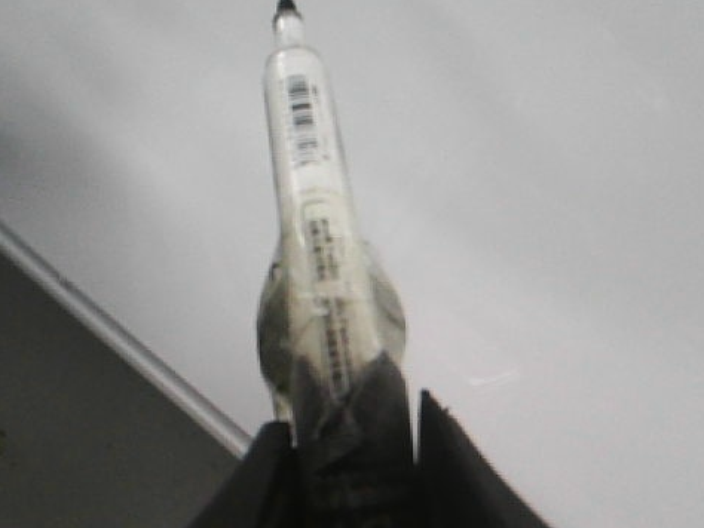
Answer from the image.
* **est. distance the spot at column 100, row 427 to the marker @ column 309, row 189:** 104 centimeters
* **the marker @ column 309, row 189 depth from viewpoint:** 12 centimeters
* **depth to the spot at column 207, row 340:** 40 centimeters
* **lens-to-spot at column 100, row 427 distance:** 106 centimeters
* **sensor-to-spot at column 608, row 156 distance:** 27 centimeters
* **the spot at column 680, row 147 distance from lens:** 26 centimeters
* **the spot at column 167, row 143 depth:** 37 centimeters
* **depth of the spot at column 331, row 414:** 10 centimeters
